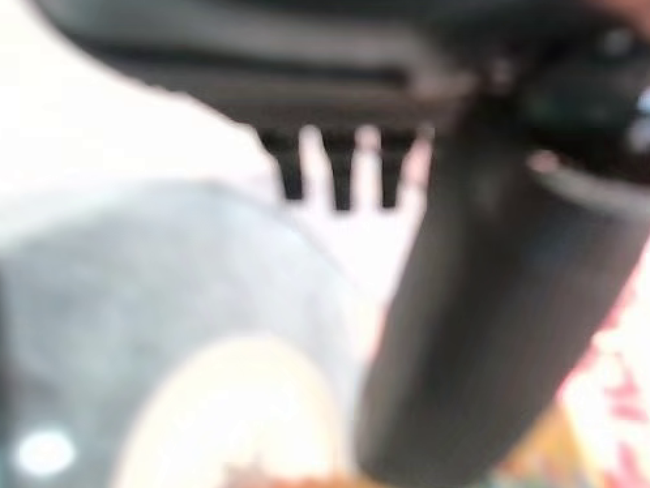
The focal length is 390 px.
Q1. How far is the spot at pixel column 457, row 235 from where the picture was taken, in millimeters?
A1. The depth is 58 millimeters.

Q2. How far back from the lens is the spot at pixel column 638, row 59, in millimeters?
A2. The depth is 45 millimeters.

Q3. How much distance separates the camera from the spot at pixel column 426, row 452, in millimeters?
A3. Estimated at 86 millimeters.

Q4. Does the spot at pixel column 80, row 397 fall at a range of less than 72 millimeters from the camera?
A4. No

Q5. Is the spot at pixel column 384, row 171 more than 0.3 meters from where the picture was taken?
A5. No

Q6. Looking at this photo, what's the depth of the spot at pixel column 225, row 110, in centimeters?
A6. It's 6.9 centimeters away.

